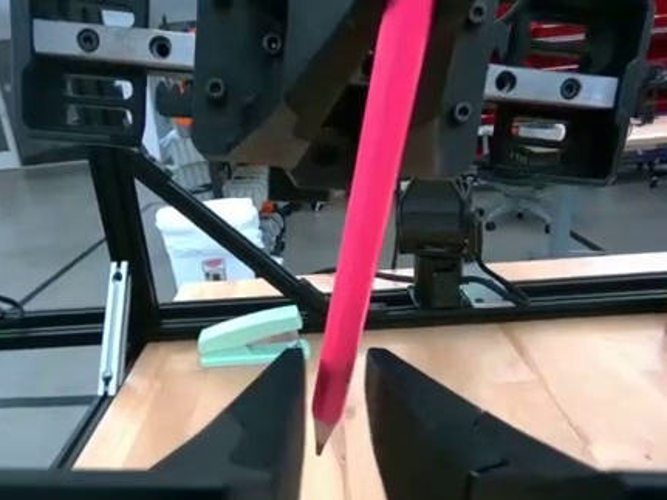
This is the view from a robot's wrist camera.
Question: If I wanted my jaws lined up with the pink-red pencil, how far would I slide sideways? In inches, please. Just the number. Count right as positive.
Answer: +0.3

Question: The pink-red pencil is how far from the camera? In inches, please. Just the number.
Answer: 2.9

Question: In the wrist cam view, is the pink-red pencil up or down from where the gripper points, and by how much? In inches, please. Just the number. Use signs: + is down.
Answer: -2.6

